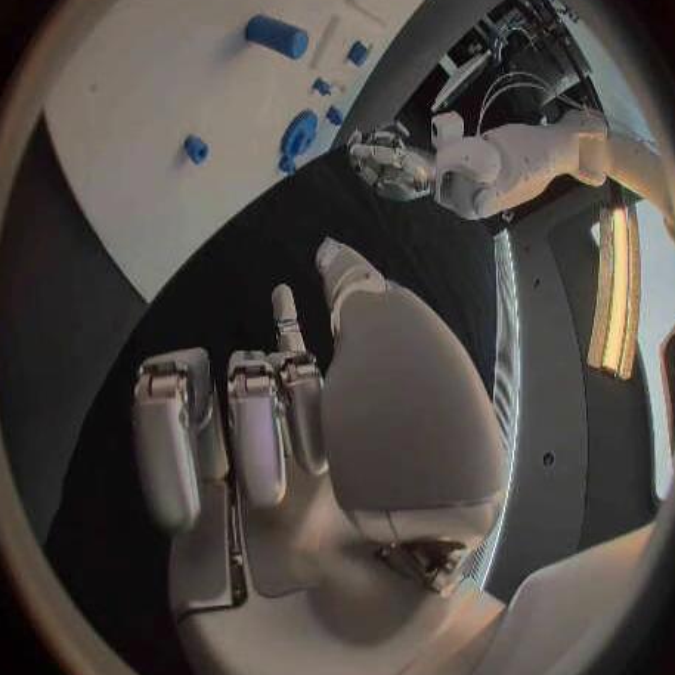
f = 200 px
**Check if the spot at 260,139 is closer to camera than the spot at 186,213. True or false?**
False

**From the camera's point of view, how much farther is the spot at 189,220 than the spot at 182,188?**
4.1 centimetres

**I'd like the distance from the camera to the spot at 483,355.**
123.7 centimetres

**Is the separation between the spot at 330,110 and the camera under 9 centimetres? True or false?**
False

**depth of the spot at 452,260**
120.6 centimetres

